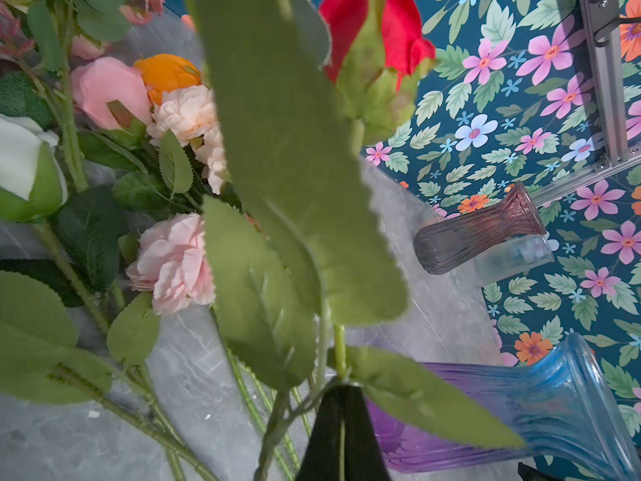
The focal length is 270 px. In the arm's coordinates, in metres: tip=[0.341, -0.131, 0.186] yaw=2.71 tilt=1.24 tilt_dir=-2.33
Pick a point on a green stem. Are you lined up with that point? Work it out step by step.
Green stem: at (44, 233)
Where the gripper would land if lowered vertically: (176, 431)
Offset right in the picture ≈ -0.117 m
Offset up in the picture ≈ 0.094 m
Picture right, in the arm's axes = (cos(yaw), sin(yaw)) = (cos(2.71), sin(2.71)) = (-0.908, 0.418)
Picture up, in the arm's axes = (-sin(yaw), cos(yaw)) = (-0.418, -0.908)
Move = offset right × picture right + offset up × picture up = -0.117 × (-0.908, 0.418) + 0.094 × (-0.418, -0.908) = (0.067, -0.134) m
Goal = tip + move = (0.341, -0.131) + (0.067, -0.134) = (0.408, -0.265) m
Distance to move = √(0.067² + (-0.134)²) = 0.150 m
Lined up (within 0.02 m)? 0.150 ≥ 0.02, so no
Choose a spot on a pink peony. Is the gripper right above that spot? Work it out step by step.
Pink peony: at (105, 81)
Where the gripper would land if lowered vertically: (176, 431)
Offset right in the picture ≈ -0.135 m
Offset up in the picture ≈ 0.194 m
Picture right, in the arm's axes = (cos(yaw), sin(yaw)) = (cos(2.71), sin(2.71)) = (-0.908, 0.418)
Picture up, in the arm's axes = (-sin(yaw), cos(yaw)) = (-0.418, -0.908)
Move = offset right × picture right + offset up × picture up = -0.135 × (-0.908, 0.418) + 0.194 × (-0.418, -0.908) = (0.041, -0.233) m
Goal = tip + move = (0.341, -0.131) + (0.041, -0.233) = (0.382, -0.364) m
Distance to move = √(0.041² + (-0.233)²) = 0.237 m
Lined up (within 0.02 m)? 0.237 ≥ 0.02, so no
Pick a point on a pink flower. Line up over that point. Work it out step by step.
Pink flower: at (169, 269)
Where the gripper would land if lowered vertically: (176, 431)
Offset right in the picture ≈ -0.049 m
Offset up in the picture ≈ 0.082 m
Picture right, in the arm's axes = (cos(yaw), sin(yaw)) = (cos(2.71), sin(2.71)) = (-0.908, 0.418)
Picture up, in the arm's axes = (-sin(yaw), cos(yaw)) = (-0.418, -0.908)
Move = offset right × picture right + offset up × picture up = -0.049 × (-0.908, 0.418) + 0.082 × (-0.418, -0.908) = (0.010, -0.095) m
Goal = tip + move = (0.341, -0.131) + (0.010, -0.095) = (0.351, -0.226) m
Distance to move = √(0.010² + (-0.095)²) = 0.096 m
Lined up to begin with (within 0.02 m)? 0.096 ≥ 0.02, so no
